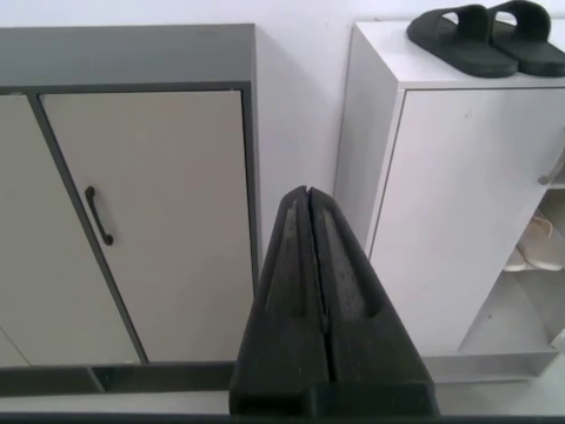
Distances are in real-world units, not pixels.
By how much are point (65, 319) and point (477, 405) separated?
0.96m

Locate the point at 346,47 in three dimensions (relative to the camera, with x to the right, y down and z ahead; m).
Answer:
(0.118, -0.302, 0.710)

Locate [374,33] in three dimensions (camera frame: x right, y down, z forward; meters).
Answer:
(0.148, -0.287, 0.621)

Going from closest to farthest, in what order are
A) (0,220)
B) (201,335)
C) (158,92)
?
(158,92)
(0,220)
(201,335)

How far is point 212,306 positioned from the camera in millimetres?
726

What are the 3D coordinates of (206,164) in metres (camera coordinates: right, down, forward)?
(-0.106, -0.065, 0.531)

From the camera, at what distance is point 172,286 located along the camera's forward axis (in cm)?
68.7

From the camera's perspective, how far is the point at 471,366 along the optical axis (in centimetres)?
96.6

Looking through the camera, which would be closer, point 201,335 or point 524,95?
point 524,95

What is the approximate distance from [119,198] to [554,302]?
95.6 cm

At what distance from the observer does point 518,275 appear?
1021 millimetres

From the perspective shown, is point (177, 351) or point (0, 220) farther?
point (177, 351)

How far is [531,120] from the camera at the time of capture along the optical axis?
514mm

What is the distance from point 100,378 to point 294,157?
2.268 feet

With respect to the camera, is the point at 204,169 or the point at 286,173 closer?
the point at 204,169

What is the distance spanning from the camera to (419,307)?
0.76 metres

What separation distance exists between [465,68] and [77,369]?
0.99m

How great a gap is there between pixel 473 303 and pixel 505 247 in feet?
0.49

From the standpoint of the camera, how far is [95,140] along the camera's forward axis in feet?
1.65

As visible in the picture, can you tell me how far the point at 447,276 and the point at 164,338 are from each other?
0.57 meters

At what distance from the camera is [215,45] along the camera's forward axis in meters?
0.57

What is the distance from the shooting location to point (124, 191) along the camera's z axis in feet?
1.81

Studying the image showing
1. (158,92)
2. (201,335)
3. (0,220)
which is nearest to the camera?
(158,92)
